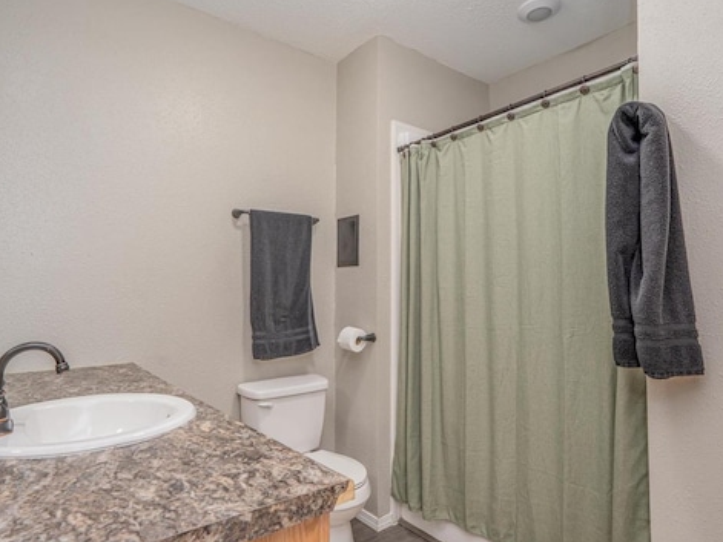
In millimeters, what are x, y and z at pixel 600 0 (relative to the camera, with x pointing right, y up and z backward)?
(1076, 1217, -1964)

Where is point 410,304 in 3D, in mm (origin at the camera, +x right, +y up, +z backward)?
(237, -165, -2107)

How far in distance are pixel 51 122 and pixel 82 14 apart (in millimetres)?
470

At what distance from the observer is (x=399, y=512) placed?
2.13 metres

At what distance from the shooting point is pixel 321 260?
2333 millimetres

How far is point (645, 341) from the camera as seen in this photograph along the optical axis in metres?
1.06

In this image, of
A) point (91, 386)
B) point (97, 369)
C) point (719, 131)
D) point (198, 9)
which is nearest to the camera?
point (719, 131)

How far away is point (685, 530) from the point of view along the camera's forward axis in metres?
1.09

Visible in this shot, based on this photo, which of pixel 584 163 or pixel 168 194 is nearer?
pixel 584 163

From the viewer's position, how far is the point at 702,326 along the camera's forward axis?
108cm

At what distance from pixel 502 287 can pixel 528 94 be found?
4.76 feet

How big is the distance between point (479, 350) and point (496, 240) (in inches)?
18.3

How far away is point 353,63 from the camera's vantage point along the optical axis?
233 centimetres

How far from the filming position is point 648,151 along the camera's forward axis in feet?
3.55

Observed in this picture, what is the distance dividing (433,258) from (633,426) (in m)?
1.00

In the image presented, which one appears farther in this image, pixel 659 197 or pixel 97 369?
pixel 97 369

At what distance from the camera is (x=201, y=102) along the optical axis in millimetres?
1956

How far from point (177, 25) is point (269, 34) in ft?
1.48

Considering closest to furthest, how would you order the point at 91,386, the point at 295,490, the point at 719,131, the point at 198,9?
the point at 295,490
the point at 719,131
the point at 91,386
the point at 198,9

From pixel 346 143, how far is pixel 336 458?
1.59 meters

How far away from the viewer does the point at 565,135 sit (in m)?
1.54

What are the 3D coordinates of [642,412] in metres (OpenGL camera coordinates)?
(0.85, -0.43, -1.33)

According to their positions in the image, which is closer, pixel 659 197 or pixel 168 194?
pixel 659 197
